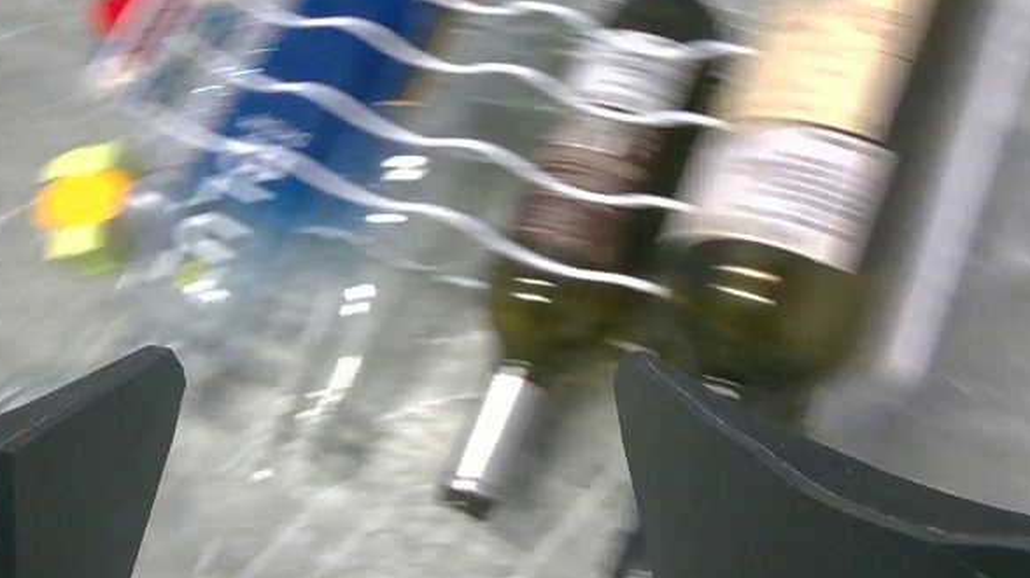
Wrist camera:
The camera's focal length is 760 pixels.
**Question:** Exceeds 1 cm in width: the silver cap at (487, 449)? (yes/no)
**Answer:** yes

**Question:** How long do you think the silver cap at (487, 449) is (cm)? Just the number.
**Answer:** 7.2

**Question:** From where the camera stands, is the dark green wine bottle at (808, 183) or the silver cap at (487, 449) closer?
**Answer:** dark green wine bottle

